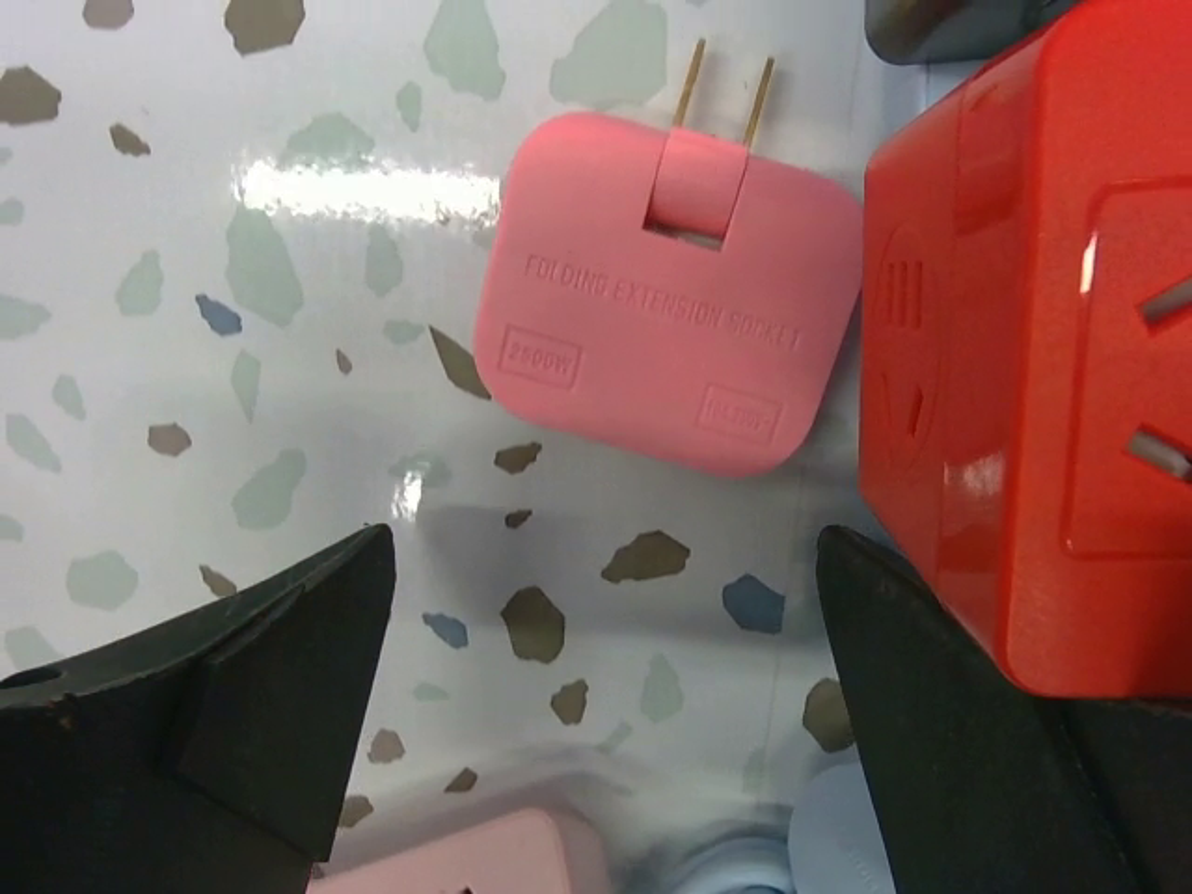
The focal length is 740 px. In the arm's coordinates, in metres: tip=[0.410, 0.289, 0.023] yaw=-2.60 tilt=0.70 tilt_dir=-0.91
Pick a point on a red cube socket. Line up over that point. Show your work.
Red cube socket: pixel (1029, 373)
Spot straight below the gripper: (609, 531)
Error right in the image ~ 0.045 m
Error up in the image ~ 0.040 m
Image right, in the arm's axes = (cos(yaw), sin(yaw)) = (cos(-2.60), sin(-2.60)) = (-0.857, -0.516)
Image up, in the arm's axes = (-sin(yaw), cos(yaw)) = (0.516, -0.857)
Move = error right * image right + error up * image up = 0.045 * (-0.857, -0.516) + 0.040 * (0.516, -0.857) = (-0.018, -0.057) m
Goal = tip + move = (0.410, 0.289) + (-0.018, -0.057) = (0.392, 0.232) m
Length of the move = sqrt((-0.018)**2 + (-0.057)**2) = 0.060 m
Lined up already (within 0.02 m)? 0.060 >= 0.02, so no
